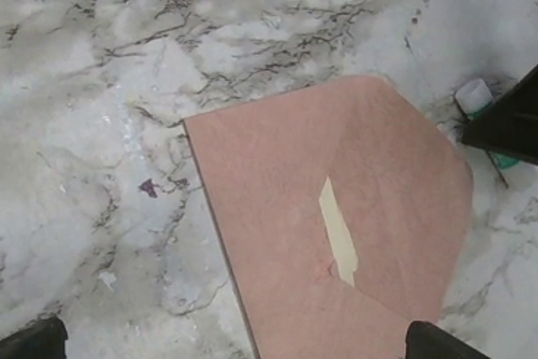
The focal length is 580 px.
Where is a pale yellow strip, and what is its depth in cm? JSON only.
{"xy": [338, 236], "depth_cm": 32.3}
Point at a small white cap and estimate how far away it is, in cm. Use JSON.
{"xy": [472, 96], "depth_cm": 38.3}
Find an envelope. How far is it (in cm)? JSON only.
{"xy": [338, 192], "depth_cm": 32.4}
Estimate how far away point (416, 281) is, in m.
0.356
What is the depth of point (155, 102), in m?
0.272
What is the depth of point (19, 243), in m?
0.241
